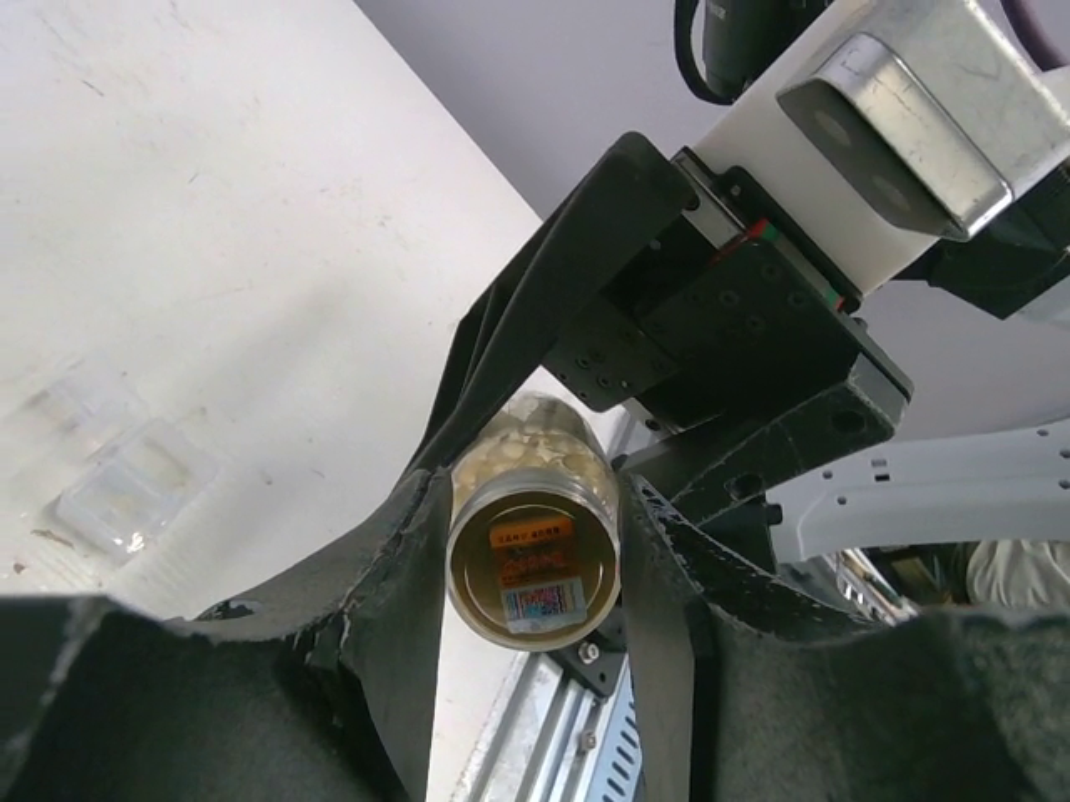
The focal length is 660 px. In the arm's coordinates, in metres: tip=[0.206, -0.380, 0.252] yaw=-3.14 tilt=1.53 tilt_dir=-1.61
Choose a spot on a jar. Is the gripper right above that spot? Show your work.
Jar: at (532, 550)
Spot straight below the gripper: (536, 486)
Error right in the picture ~ 0.002 m
Error up in the picture ~ -0.014 m
Picture right, in the arm's axes = (cos(yaw), sin(yaw)) = (cos(-3.14), sin(-3.14)) = (-1.000, -0.002)
Picture up, in the arm's axes = (-sin(yaw), cos(yaw)) = (0.002, -1.000)
Move = error right * picture right + error up * picture up = 0.002 * (-1.000, -0.002) + (-0.014) * (0.002, -1.000) = (-0.002, 0.014) m
Goal = tip + move = (0.206, -0.380) + (-0.002, 0.014) = (0.204, -0.366) m
Distance to move = sqrt((-0.002)**2 + 0.014**2) = 0.014 m
Lined up (within 0.02 m)? 0.014 < 0.02, so yes
